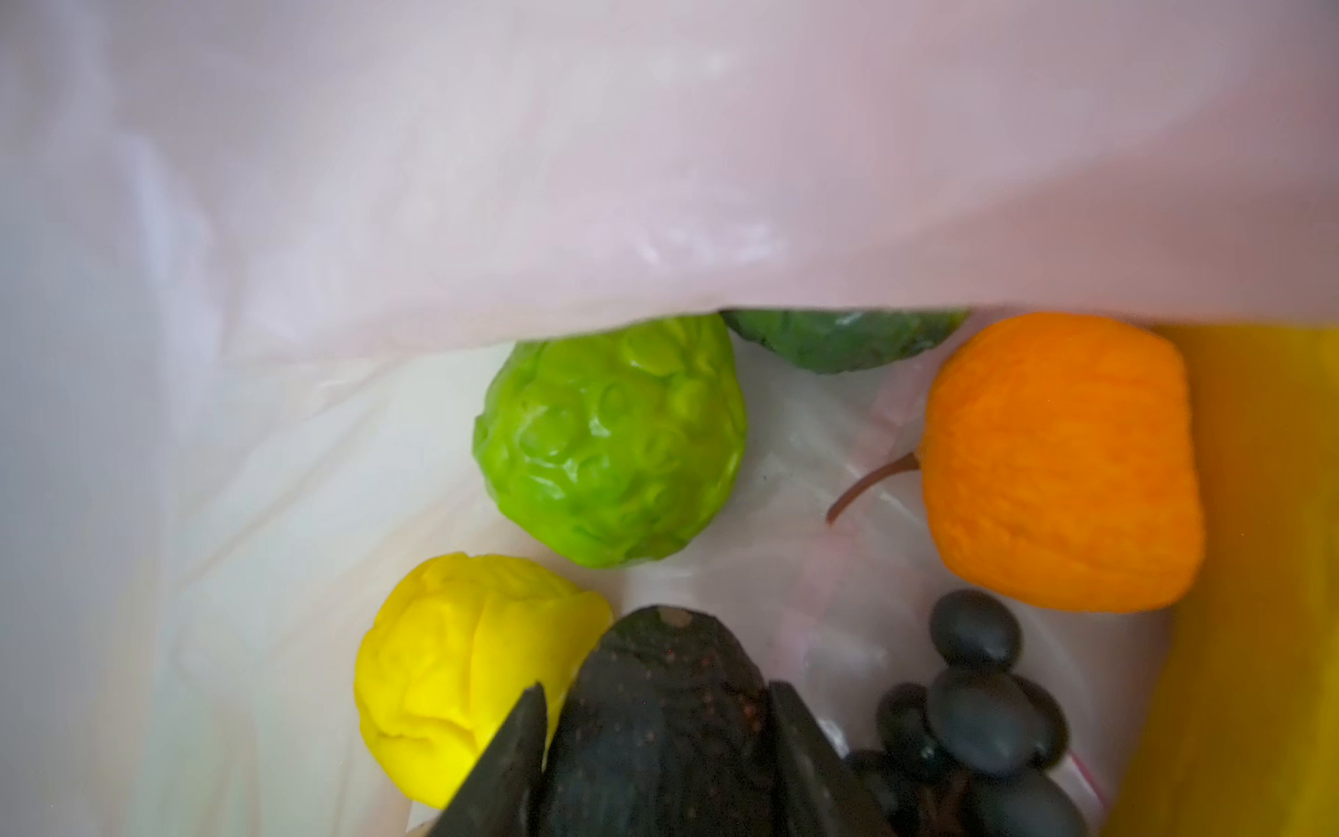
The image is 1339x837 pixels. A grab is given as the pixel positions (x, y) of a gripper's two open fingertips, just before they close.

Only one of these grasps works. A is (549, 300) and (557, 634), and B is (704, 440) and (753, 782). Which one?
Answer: A

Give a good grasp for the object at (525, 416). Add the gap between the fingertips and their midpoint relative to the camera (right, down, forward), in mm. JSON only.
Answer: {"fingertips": [[603, 616], [654, 288]], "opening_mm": 80, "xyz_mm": [-7, 2, 121]}

